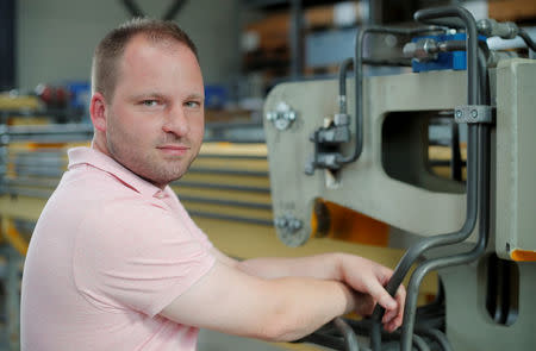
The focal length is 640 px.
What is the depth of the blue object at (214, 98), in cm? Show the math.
Endpoints: (216, 84), (216, 108)
Physical size ≈ 27.1 cm
Size in the image = 108 - 84 = 24 px
Distance = focal length * physical size / size in the image = 640 * 27.1 / 24 = 722.7 cm
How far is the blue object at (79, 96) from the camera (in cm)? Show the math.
Endpoints: (78, 80), (78, 109)
Physical size ≈ 18.2 cm
Size in the image = 109 - 80 = 29 px
Distance = focal length * physical size / size in the image = 640 * 18.2 / 29 = 401.7 cm
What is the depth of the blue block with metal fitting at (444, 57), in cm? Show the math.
Endpoints: (410, 41), (485, 38)
Physical size ≈ 12.5 cm
Size in the image = sqrt((485 - 410)^2 + (41 - 38)^2) = 75 px
Distance = focal length * physical size / size in the image = 640 * 12.5 / 75 = 106.7 cm
